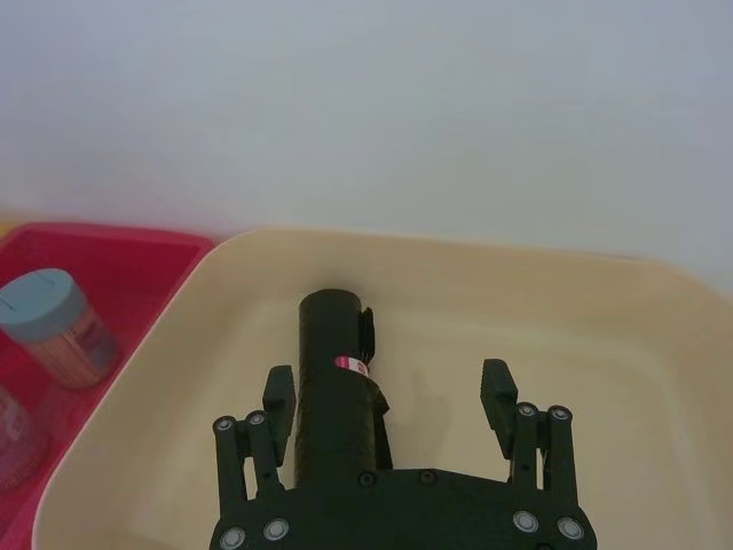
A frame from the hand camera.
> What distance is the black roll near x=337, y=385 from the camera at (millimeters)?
~267 millimeters
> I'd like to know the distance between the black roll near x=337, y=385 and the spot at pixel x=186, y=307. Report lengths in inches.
~4.5 inches
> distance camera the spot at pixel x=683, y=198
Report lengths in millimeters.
~274 millimeters
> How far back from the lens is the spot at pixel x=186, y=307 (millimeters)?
~296 millimeters
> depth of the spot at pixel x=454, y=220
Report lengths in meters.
~0.325 meters
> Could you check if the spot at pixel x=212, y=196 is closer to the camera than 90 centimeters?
yes
